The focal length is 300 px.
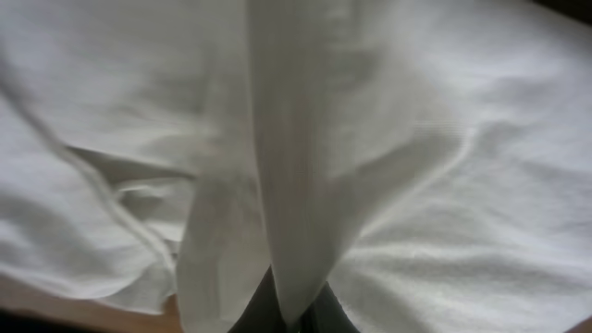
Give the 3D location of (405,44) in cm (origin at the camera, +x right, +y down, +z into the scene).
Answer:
(3.2, -3.5, 8.6)

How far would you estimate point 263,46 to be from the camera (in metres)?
0.090

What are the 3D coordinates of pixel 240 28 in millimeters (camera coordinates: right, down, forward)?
(-15, -39, 86)

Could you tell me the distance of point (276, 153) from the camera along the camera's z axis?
117 mm

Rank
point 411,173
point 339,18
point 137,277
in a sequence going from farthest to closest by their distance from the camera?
point 137,277
point 411,173
point 339,18

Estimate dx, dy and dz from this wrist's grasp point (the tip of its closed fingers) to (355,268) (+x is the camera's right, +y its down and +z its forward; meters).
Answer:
(0.035, 0.023, 0.073)

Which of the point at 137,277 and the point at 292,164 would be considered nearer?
the point at 292,164

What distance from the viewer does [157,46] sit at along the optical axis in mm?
89

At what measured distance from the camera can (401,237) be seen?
14.6 centimetres

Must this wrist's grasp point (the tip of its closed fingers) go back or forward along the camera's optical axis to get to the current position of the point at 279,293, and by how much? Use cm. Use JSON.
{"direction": "back", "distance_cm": 2.5}

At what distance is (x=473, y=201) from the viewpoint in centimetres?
12.4

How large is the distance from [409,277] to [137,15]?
0.571 feet

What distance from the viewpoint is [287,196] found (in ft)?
0.435

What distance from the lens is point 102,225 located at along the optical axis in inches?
5.22

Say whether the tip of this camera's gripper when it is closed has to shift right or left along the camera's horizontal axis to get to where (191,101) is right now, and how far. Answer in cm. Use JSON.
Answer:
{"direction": "left", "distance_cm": 3.4}

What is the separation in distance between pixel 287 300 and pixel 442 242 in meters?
0.105

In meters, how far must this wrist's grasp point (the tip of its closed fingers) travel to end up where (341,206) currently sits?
0.048

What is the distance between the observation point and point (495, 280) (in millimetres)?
160

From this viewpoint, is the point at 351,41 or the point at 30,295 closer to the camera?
the point at 351,41

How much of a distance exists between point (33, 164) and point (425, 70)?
0.142m

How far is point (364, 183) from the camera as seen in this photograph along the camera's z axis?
0.403 feet

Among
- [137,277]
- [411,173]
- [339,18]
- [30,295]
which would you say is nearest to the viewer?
[339,18]

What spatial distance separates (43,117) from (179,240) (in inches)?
2.97

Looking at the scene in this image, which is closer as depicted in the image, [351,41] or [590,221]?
[351,41]

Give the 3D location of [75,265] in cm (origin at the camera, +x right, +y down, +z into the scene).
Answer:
(-10.3, 4.7, 14.0)

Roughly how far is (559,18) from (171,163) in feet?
0.429

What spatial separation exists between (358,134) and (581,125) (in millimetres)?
71
